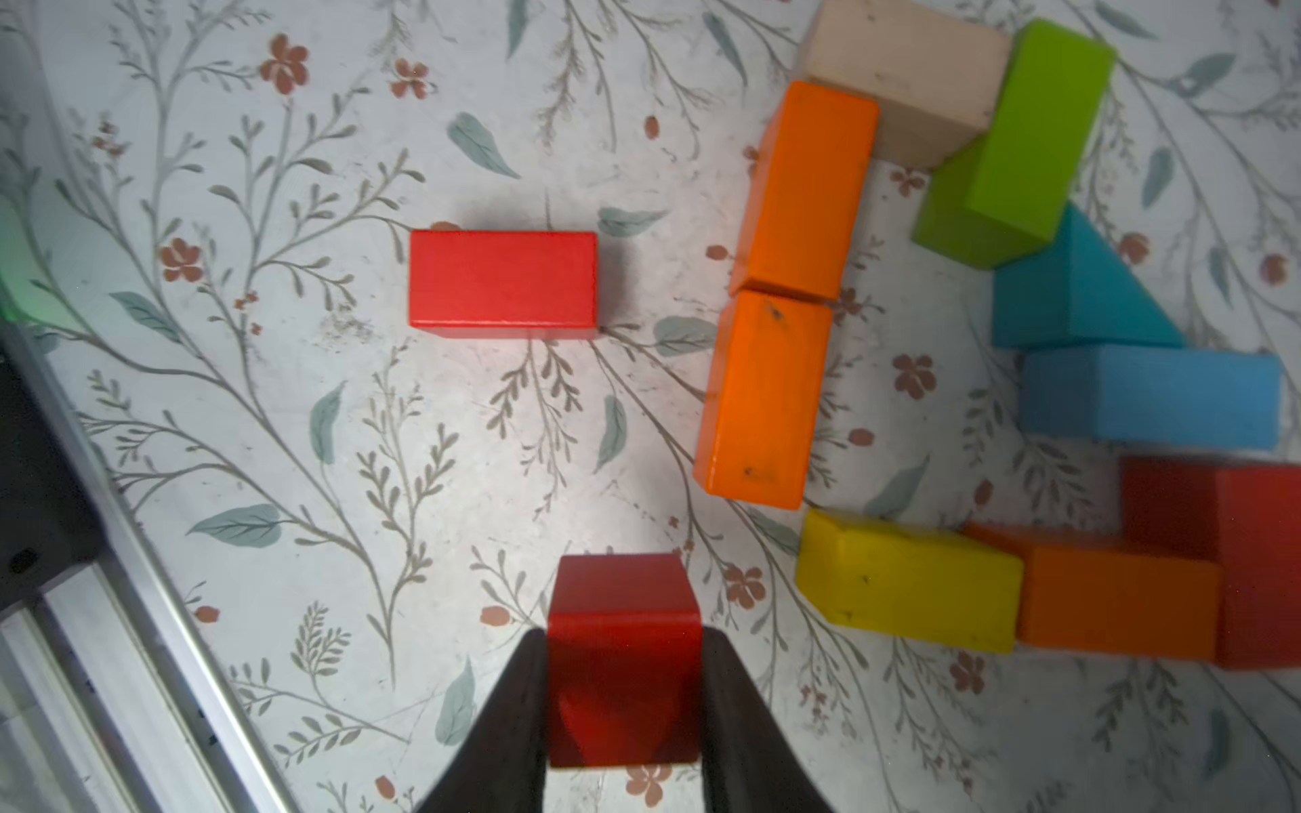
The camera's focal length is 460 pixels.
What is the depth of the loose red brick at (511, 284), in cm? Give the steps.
True size: about 5.7 cm
Edges: (409, 283), (598, 286)
Apparent size = sqrt((598 - 409)^2 + (286 - 283)^2) = 189 px
Depth = focal length * true size / apparent size = 460 * 5.7 / 189 = 13.9 cm
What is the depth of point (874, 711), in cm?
16.8
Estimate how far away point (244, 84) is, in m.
0.166
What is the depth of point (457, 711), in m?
0.165
